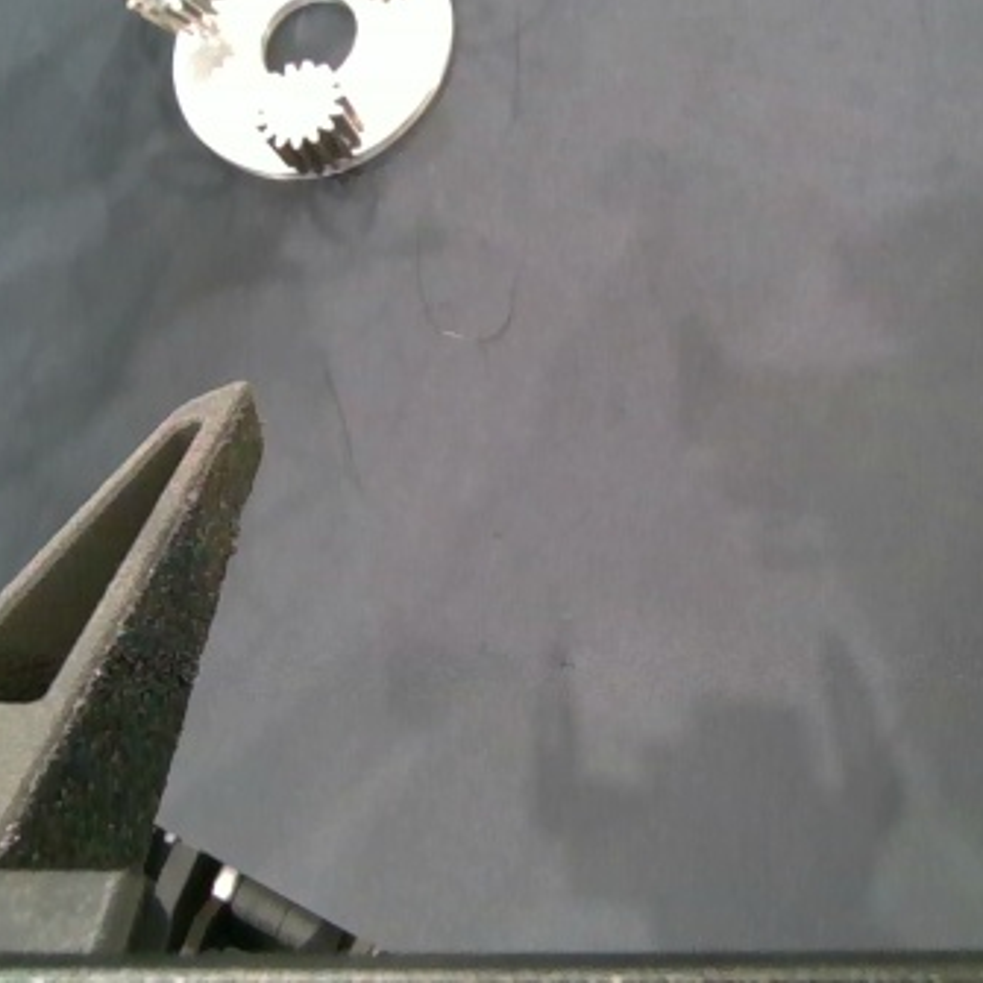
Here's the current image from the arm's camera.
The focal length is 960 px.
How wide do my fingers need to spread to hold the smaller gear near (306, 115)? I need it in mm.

Somewhere near 38 millimetres.

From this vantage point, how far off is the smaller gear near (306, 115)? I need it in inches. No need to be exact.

Maybe 16 inches.

